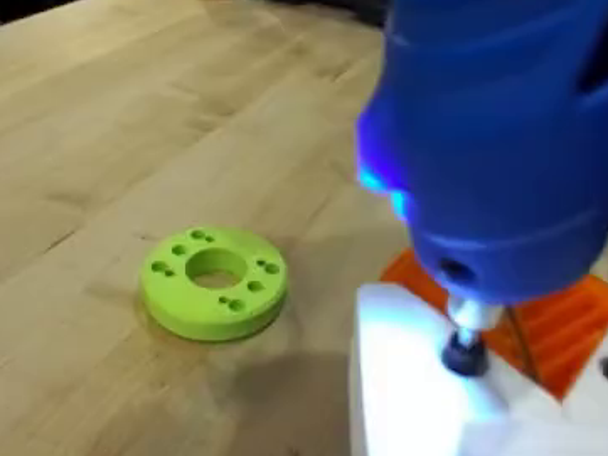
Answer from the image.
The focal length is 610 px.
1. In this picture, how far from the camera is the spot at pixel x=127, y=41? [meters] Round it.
0.71 m
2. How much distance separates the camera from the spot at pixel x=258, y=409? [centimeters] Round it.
33 cm
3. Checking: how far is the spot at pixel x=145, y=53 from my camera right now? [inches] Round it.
27 in
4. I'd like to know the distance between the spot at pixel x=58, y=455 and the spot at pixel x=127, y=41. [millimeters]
525 mm
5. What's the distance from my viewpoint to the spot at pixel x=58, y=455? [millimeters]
302 mm
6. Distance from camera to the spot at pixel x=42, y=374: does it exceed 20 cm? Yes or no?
yes
